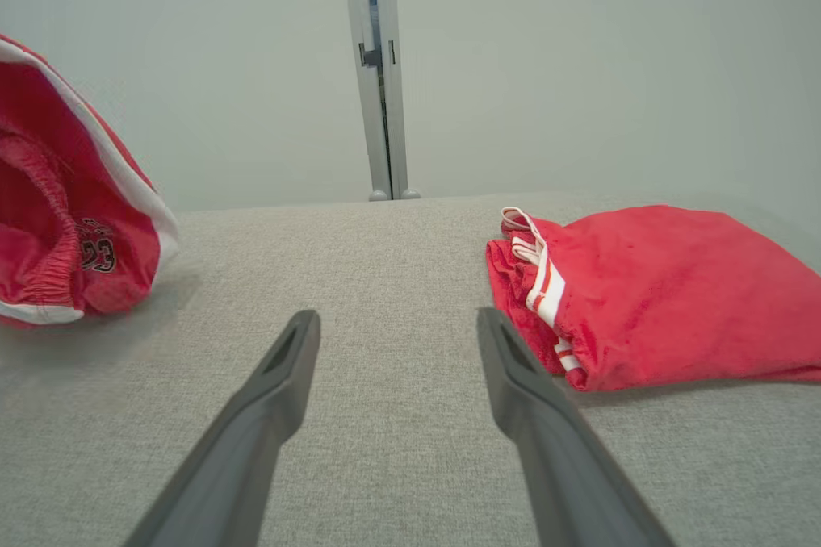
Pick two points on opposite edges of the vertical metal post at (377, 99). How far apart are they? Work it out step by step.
Real span ≈ 7.8 cm
Edge pixels: (360, 101), (402, 97)
Apparent span = √((402 - 360)² + (101 - 97)²) = 42 px
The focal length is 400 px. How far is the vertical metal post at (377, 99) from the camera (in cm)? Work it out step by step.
Depth = focal length · real span / apparent span = 400 · 7.8 / 42 = 74.3 cm
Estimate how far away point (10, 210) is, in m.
0.248
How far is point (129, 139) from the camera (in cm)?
81.1
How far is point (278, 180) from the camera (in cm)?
83.9
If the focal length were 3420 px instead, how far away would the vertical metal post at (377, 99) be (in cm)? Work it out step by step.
Depth = focal length · real span / apparent span = 3420 · 7.8 / 42 = 635.1 cm
